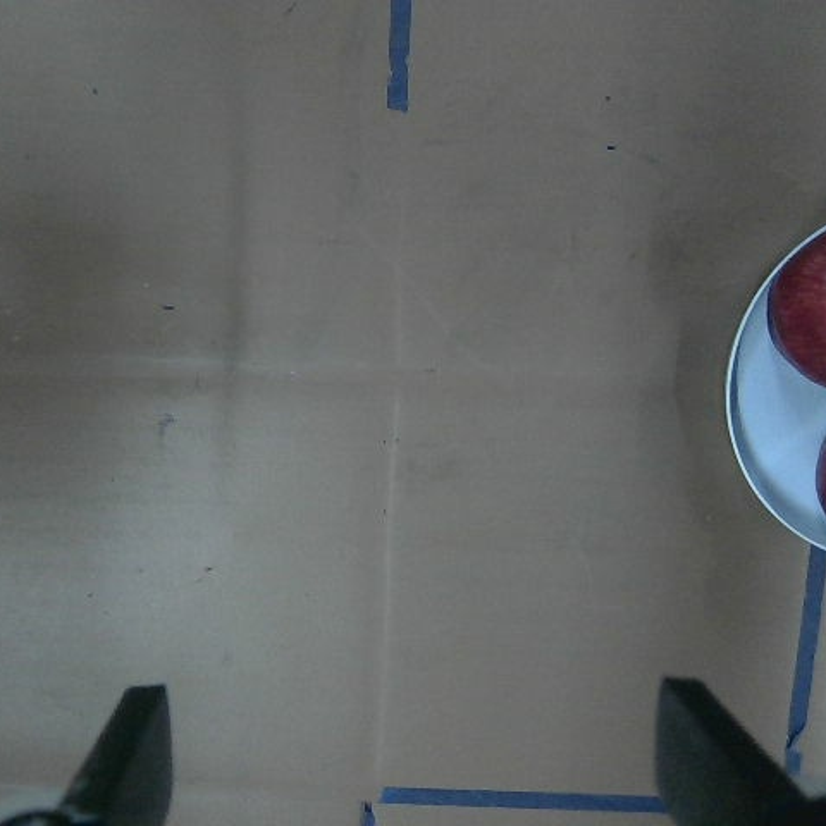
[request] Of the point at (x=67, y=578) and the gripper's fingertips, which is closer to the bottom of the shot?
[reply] The gripper's fingertips are nearer the bottom of the shot than the point at (x=67, y=578).
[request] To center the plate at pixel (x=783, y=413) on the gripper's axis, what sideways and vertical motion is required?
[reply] Go 210 millimetres to the right and 32 millimetres up.
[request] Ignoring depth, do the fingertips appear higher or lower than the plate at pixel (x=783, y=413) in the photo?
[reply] The fingertips are lower in the photo.
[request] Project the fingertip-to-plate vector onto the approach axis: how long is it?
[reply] About 259 millimetres, forward only.
